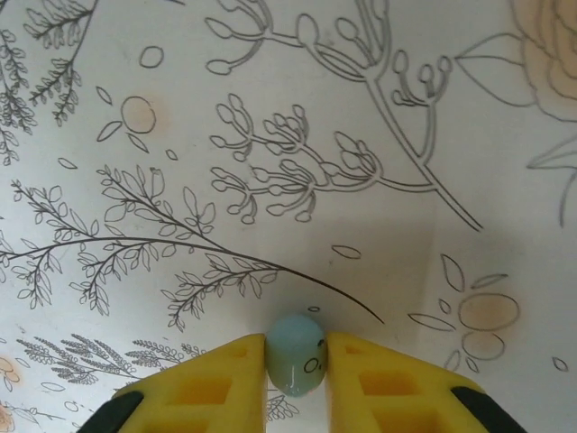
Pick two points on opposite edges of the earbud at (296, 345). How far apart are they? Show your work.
Physical size: about 2.0 cm
Edge pixels: (296, 314), (296, 397)
Size in pixels = 397 - 314 = 83 px
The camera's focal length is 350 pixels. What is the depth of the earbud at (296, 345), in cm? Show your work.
Depth = focal length * physical size / size in pixels = 350 * 2.0 / 83 = 8.4 cm
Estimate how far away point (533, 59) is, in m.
0.061
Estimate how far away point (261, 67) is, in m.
0.072
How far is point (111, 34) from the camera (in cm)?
7.7
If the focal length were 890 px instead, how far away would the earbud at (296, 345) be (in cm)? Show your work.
Depth = focal length * physical size / size in pixels = 890 * 2.0 / 83 = 21.4 cm
